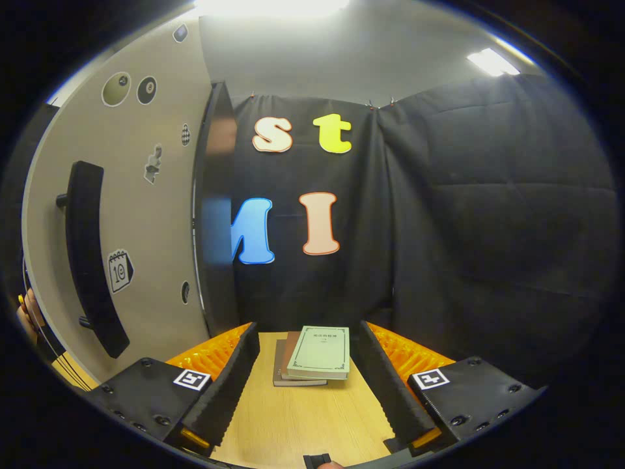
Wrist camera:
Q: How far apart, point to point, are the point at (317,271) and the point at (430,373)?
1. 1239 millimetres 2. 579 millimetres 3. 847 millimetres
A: 3
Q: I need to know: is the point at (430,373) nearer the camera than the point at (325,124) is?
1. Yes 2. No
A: 1
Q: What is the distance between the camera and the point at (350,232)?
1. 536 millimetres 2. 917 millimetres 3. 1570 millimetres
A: 2
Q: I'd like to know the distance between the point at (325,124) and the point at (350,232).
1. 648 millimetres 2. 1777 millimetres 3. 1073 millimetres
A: 1
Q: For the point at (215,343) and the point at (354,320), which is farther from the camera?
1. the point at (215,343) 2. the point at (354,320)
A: 2
